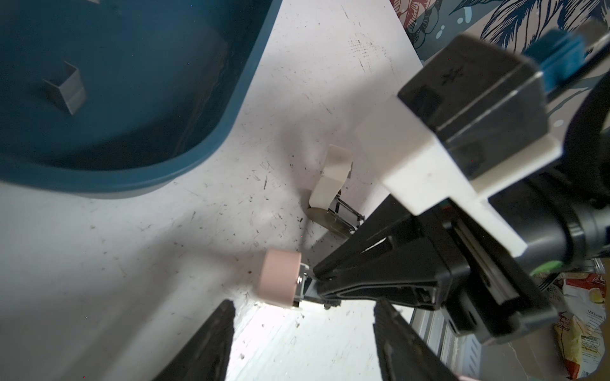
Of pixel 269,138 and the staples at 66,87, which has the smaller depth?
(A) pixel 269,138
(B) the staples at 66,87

B

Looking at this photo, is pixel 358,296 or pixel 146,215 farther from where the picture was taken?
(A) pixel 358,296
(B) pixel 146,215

A

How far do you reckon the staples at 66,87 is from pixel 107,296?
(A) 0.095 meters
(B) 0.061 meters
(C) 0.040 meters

A

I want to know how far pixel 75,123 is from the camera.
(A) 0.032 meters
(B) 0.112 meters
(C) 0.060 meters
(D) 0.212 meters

B

